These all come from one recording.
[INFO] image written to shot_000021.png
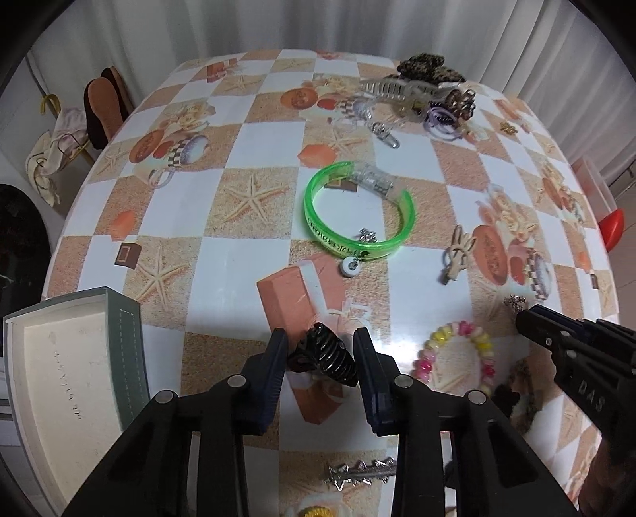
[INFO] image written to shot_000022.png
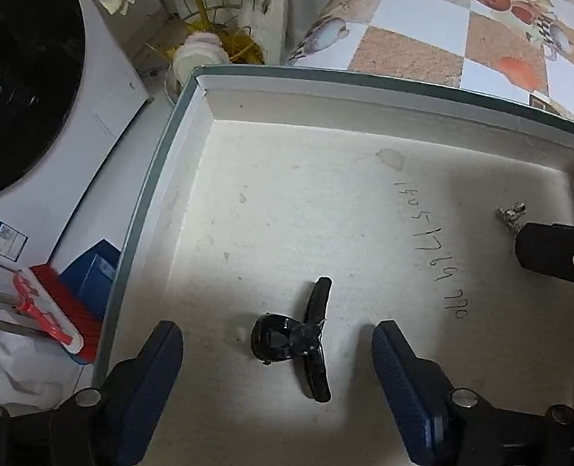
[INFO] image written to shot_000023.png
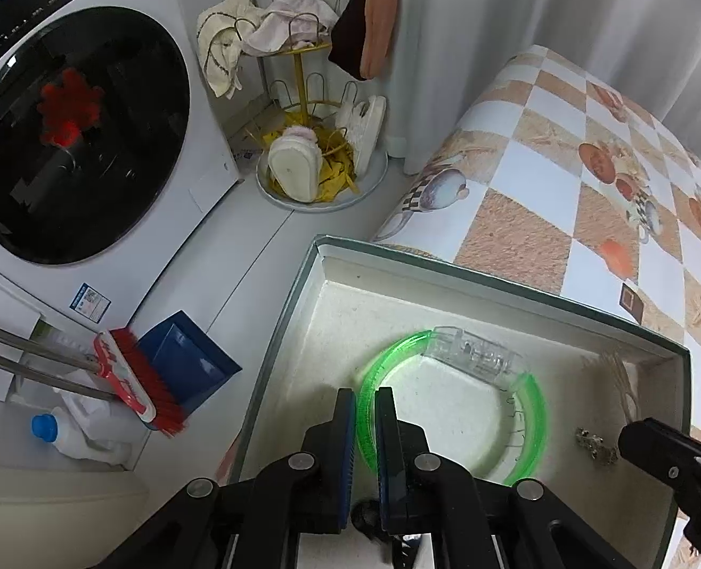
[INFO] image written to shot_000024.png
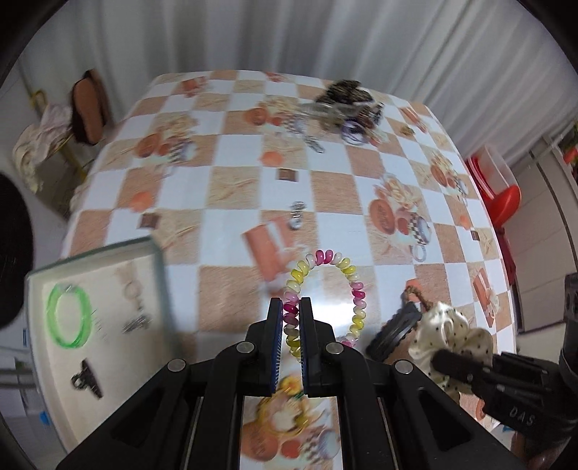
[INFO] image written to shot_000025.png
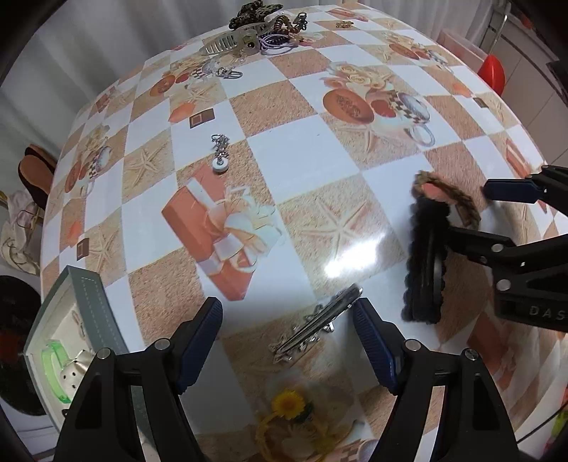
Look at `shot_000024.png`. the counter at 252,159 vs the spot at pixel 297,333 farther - The counter at 252,159
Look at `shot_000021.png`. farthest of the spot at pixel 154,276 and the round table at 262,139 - The round table at 262,139
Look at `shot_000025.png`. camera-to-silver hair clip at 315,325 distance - 11.7 centimetres
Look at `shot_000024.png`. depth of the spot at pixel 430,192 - 32.2 centimetres
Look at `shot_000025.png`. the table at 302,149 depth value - 15.2 centimetres
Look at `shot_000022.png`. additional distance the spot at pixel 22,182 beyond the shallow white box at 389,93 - 46.1 centimetres
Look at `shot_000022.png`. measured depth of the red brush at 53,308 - 56.6 centimetres
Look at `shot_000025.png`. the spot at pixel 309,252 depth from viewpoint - 13.2 centimetres
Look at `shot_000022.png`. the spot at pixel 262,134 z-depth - 16.8 centimetres
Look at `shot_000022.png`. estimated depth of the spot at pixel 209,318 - 13.8 centimetres
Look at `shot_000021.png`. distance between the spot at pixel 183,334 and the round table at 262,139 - 17.3 centimetres
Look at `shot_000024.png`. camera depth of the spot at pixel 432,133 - 41.1 centimetres
